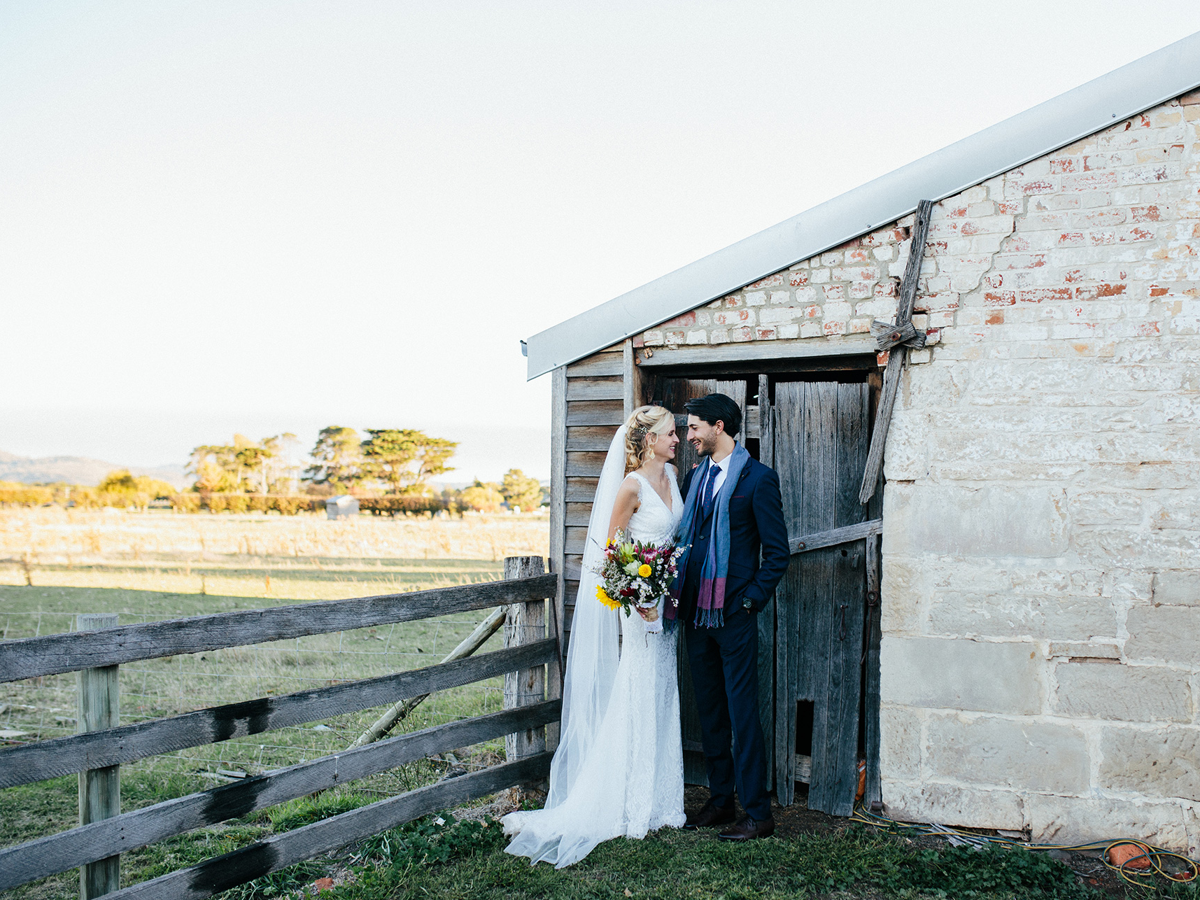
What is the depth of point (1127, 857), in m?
3.914
